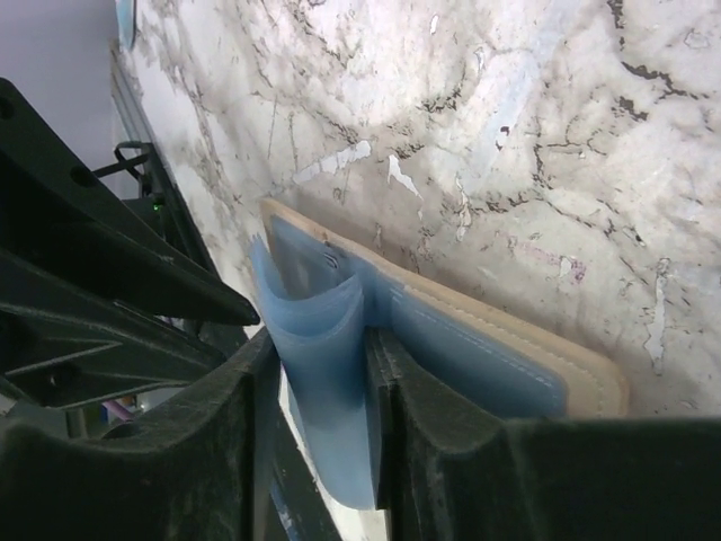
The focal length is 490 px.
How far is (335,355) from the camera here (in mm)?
134

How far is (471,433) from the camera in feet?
0.231

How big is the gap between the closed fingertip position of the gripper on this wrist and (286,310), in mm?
18

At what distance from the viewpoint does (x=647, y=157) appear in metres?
0.096

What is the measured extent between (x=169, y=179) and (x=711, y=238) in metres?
0.419

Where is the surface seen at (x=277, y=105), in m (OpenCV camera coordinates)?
(-0.039, -0.076, 0.226)

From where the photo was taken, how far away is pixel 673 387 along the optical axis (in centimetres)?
9.8

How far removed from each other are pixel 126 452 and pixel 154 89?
0.438m

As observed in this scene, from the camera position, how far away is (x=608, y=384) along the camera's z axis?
104 mm

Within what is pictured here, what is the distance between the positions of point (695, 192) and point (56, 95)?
2.240 ft

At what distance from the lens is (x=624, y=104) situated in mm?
98

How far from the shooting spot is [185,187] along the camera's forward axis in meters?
0.385

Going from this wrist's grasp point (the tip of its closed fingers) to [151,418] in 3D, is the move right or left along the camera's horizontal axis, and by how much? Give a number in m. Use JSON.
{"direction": "left", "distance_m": 0.023}

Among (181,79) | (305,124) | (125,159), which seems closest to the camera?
(305,124)

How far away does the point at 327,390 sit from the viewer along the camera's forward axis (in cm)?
13.8

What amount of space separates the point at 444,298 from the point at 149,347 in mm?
97

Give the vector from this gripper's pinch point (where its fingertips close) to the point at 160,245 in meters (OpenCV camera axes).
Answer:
(-0.061, -0.029, 0.026)

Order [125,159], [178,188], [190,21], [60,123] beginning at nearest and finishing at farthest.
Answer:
[190,21], [178,188], [125,159], [60,123]

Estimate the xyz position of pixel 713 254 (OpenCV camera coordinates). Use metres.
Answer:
(0.063, -0.003, 0.089)

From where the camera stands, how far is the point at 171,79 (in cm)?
37.4

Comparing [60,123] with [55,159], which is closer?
[55,159]

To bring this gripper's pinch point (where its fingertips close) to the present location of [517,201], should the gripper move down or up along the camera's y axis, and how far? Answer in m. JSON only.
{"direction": "up", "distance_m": 0.037}

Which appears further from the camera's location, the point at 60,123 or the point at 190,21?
the point at 60,123

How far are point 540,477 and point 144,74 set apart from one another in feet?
1.638

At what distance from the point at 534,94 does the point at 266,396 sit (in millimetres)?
101

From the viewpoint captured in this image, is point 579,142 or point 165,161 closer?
point 579,142

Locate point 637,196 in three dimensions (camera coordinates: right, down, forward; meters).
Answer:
(0.055, -0.015, 0.098)
